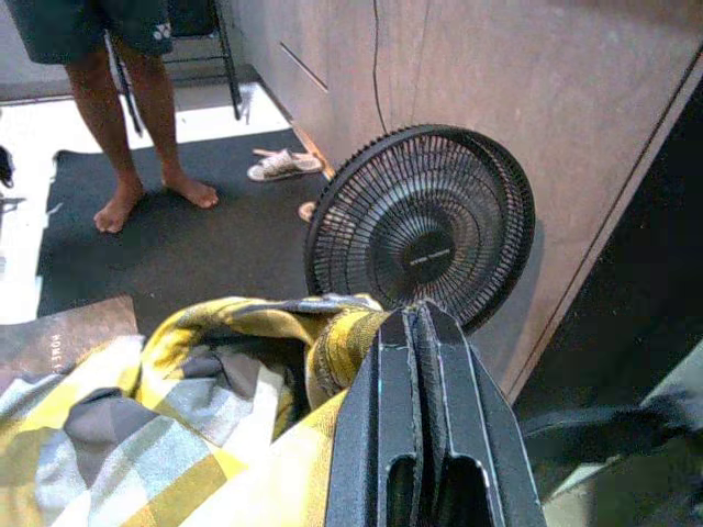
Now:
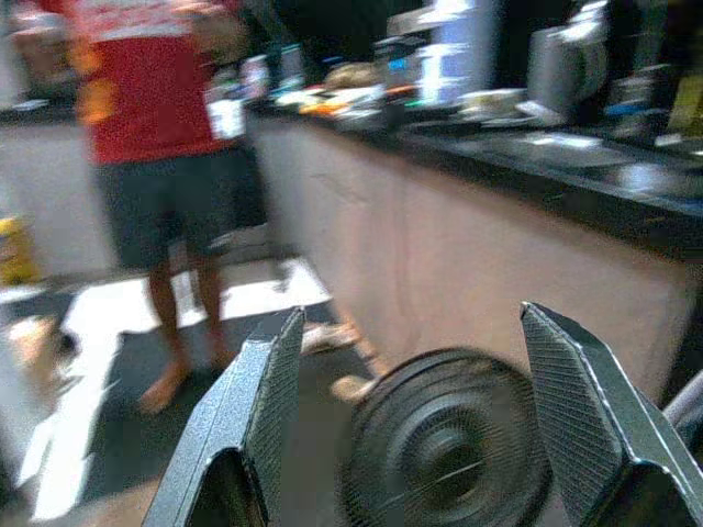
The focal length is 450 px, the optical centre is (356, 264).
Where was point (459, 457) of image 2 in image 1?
[428, 242]
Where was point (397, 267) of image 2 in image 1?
[366, 76]
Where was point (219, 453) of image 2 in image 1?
on the gripper
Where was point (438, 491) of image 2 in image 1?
[409, 276]
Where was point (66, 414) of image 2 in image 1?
[9, 233]
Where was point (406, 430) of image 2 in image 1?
[376, 213]
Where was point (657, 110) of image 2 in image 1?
out of view
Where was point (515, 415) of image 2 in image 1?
[487, 206]
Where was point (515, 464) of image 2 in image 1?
[482, 255]
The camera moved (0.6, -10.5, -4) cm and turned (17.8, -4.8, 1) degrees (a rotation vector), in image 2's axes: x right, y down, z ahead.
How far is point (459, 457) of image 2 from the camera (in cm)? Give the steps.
In image 1: (428, 242)
Lens distortion: small
With the camera's turn undone = (428, 242) rotated by (-17.8, 4.8, -1) degrees = (472, 384)
Shift in y = 384 - 457 = -73 px
Pixels from centre = 384 - 264 = 120 px
Depth = (focal length * move down - pixels from centre * move ahead) / shift = (450 * (-10.5) - 120 * (-4)) / (-73) = (-4725 - (-480)) / (-73) = -4245 / (-73) = 58.2 cm
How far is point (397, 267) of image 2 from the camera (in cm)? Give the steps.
In image 1: (366, 76)
Lens distortion: small
With the camera's turn undone = (366, 76) rotated by (-17.8, 4.8, -1) degrees = (400, 225)
Shift in y = 225 - 267 = -42 px
Pixels from centre = 225 - 264 = -39 px
Depth = (focal length * move down - pixels from centre * move ahead) / shift = (450 * (-10.5) - (-39) * (-4)) / (-42) = (-4725 - 156) / (-42) = -4881 / (-42) = 116.2 cm
